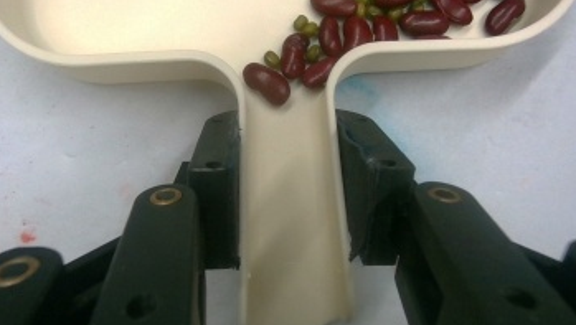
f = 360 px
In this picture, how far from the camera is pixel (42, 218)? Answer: 10.7 cm
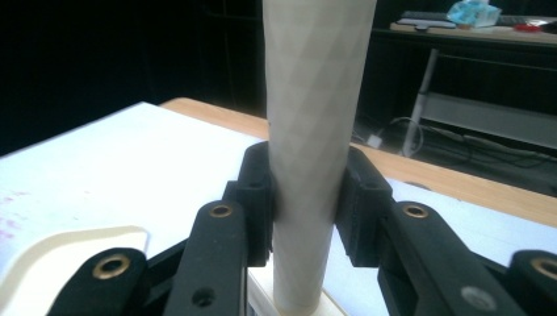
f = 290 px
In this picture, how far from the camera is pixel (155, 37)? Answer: 127.3 cm
